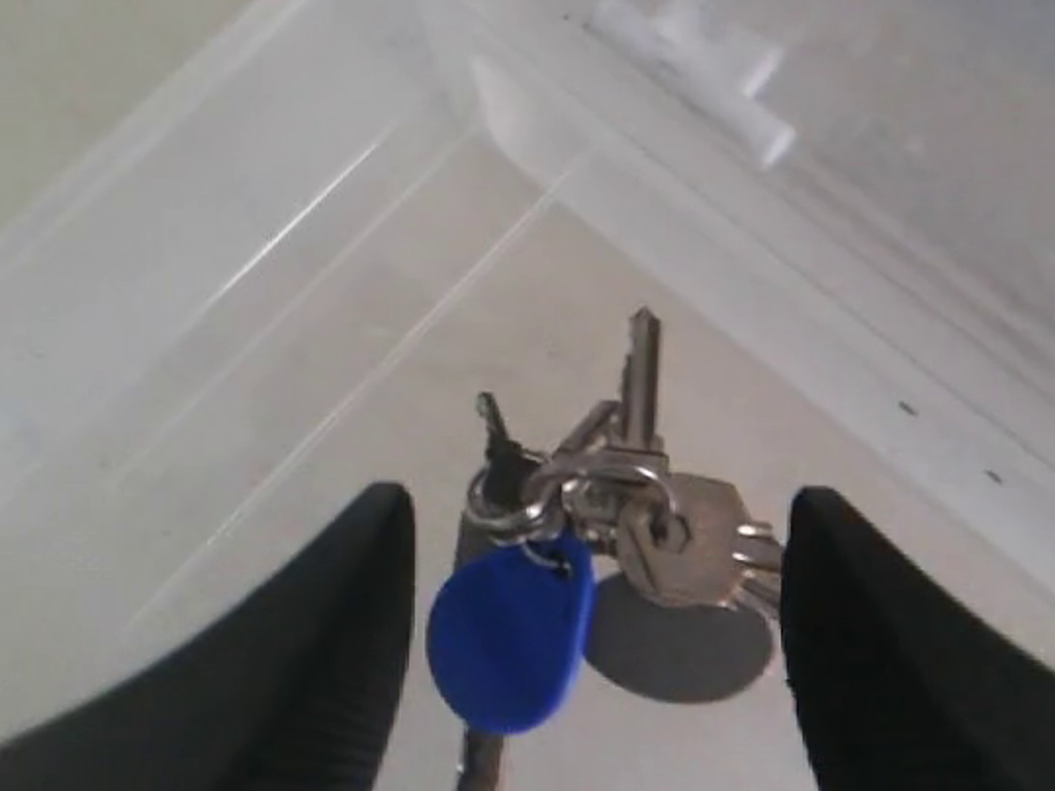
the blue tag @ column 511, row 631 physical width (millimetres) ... 29
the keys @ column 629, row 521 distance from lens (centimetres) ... 18.7
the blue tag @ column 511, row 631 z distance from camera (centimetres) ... 17.9
